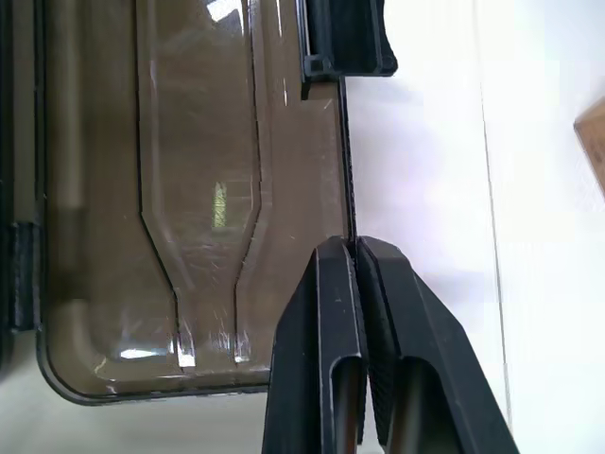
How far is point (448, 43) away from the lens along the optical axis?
0.22 meters

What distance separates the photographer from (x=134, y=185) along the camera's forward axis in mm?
123

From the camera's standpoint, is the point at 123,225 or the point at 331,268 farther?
the point at 123,225

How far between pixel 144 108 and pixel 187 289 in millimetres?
63

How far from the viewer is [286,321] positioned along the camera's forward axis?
0.07 metres

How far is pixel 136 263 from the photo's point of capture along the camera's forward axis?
120 millimetres

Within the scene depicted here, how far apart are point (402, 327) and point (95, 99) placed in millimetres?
122

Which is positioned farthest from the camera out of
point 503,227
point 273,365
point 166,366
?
point 503,227

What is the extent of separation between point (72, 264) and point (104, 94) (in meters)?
0.06

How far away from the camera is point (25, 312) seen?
10.8 centimetres

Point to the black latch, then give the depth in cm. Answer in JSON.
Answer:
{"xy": [345, 37], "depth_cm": 10.7}

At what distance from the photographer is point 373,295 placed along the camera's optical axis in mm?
69

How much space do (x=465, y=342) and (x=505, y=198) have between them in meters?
0.19

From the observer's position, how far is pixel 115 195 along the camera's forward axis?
0.12 meters

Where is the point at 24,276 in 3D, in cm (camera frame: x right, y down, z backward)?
(-8.1, 1.5, -10.9)

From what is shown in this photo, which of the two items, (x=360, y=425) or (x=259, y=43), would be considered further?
(x=259, y=43)

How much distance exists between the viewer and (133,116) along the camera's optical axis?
0.13m

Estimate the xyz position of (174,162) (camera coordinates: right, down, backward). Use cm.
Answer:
(-4.1, -2.2, -12.5)
